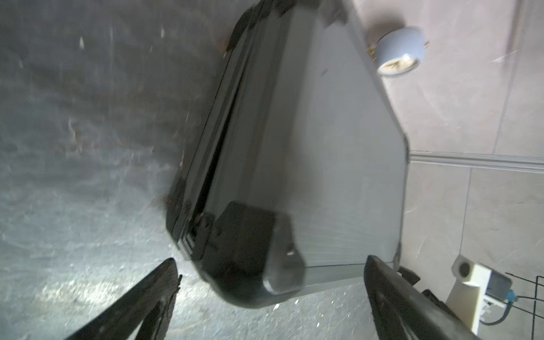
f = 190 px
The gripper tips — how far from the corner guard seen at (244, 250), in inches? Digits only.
0.7
